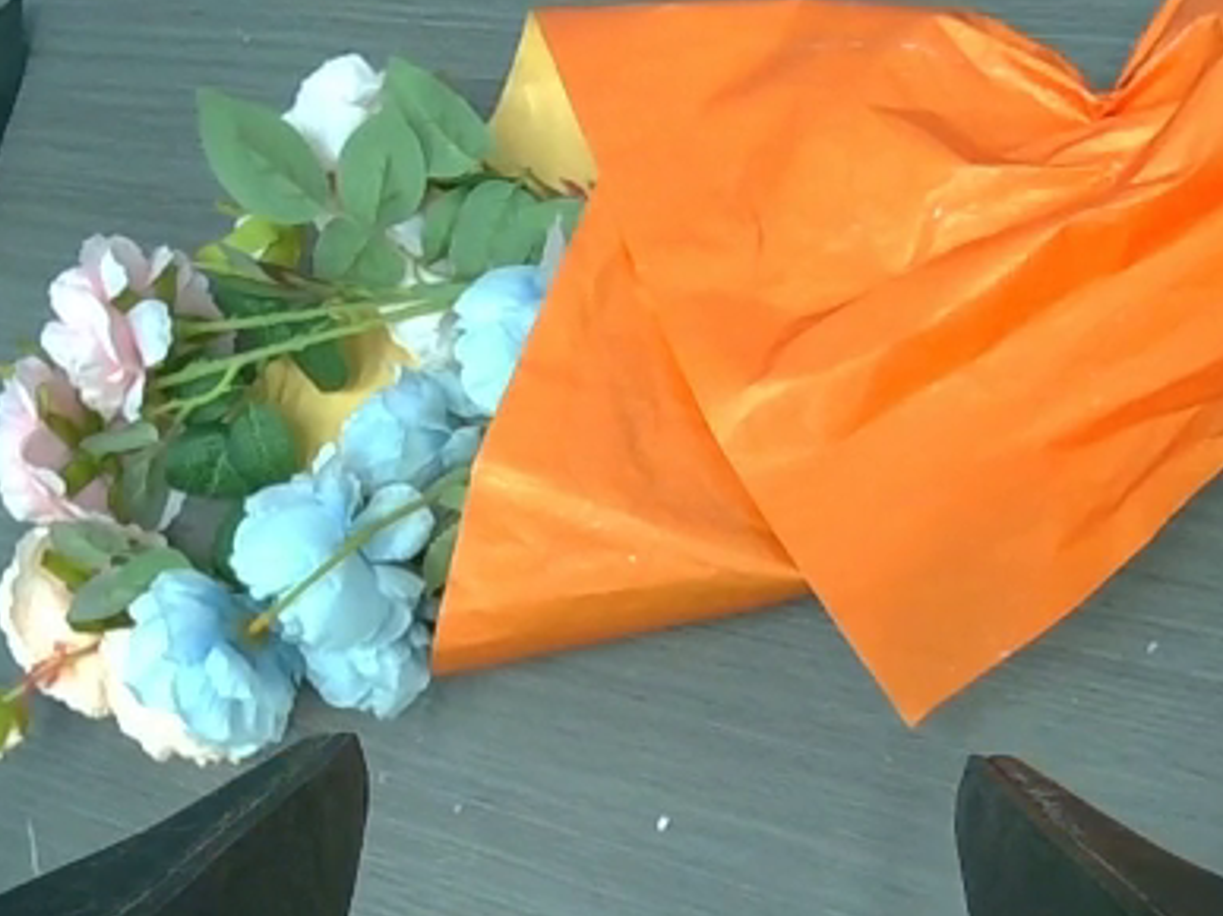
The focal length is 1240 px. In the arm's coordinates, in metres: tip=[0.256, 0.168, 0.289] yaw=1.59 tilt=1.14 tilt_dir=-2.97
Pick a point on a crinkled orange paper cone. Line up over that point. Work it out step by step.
Crinkled orange paper cone: pixel (914, 317)
Going straight down, the gripper lands at: (945, 878)
Error right in the image ≈ 0.007 m (as if seen from straight overhead; perspective puts the point's pixel left of the landing spot)
Error up in the image ≈ 0.163 m
Image right, in the arm's axes = (cos(yaw), sin(yaw)) = (cos(1.59), sin(1.59)) = (-0.019, 1.000)
Image up, in the arm's axes = (-sin(yaw), cos(yaw)) = (-1.000, -0.019)
Move = error right × image right + error up × image up = 0.007 × (-0.019, 1.000) + 0.163 × (-1.000, -0.019) = (-0.163, 0.004) m
Target = tip + move = (0.256, 0.168) + (-0.163, 0.004) = (0.093, 0.172) m
Length of the move = √((-0.163)² + 0.004²) = 0.163 m
Lined up before the move (within 0.02 m)? 0.163 ≥ 0.02, so no
